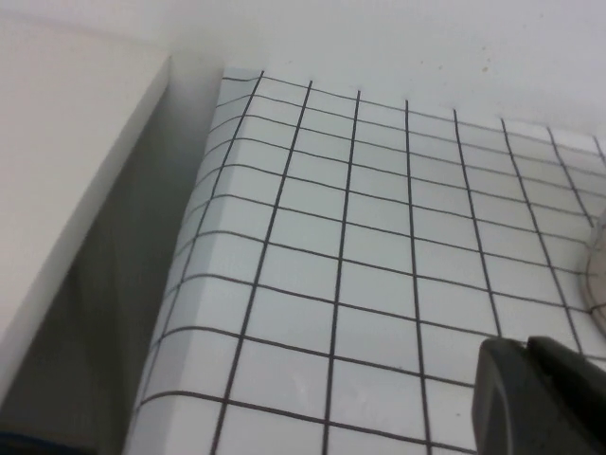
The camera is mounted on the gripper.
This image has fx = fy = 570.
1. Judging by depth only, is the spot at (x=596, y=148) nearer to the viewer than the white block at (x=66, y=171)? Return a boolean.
False
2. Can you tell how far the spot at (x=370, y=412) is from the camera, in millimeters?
278mm
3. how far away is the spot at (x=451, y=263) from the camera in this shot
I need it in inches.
15.0in
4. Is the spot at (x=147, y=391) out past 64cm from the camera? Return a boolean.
False
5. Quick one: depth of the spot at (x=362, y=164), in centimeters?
45.8cm
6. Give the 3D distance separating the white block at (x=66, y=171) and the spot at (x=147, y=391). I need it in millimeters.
170mm
